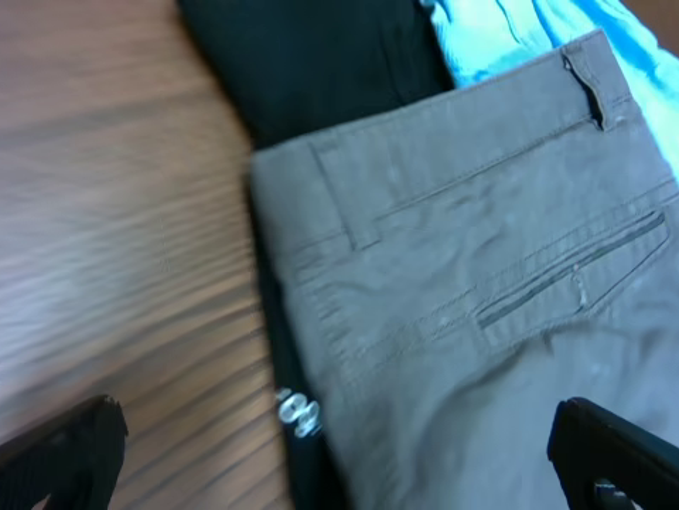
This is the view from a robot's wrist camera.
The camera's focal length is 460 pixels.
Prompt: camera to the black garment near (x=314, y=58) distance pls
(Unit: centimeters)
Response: 19.2 centimeters

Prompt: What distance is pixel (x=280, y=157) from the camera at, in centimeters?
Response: 17.7 centimeters

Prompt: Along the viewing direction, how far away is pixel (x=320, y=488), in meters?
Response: 0.177 meters

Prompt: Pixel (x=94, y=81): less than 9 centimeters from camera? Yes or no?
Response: no

